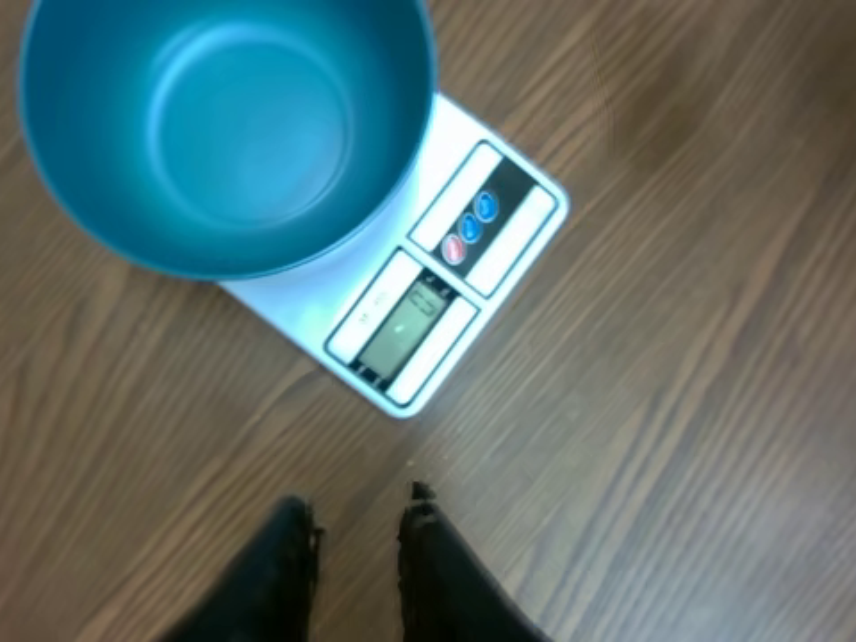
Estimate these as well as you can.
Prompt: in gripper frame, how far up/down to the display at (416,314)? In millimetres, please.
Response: 59 mm down

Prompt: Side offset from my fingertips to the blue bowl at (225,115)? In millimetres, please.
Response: 70 mm left

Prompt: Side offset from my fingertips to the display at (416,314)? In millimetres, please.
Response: 27 mm right

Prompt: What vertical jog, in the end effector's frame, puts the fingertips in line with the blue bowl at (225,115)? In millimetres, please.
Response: 38 mm up

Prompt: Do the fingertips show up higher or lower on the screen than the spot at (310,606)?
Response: higher

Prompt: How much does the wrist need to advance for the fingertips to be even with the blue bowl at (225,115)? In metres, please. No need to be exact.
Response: 0.24 m

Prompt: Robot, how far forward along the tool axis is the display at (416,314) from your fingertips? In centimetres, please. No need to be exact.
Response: 21 cm

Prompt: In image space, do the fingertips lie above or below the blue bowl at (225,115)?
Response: below

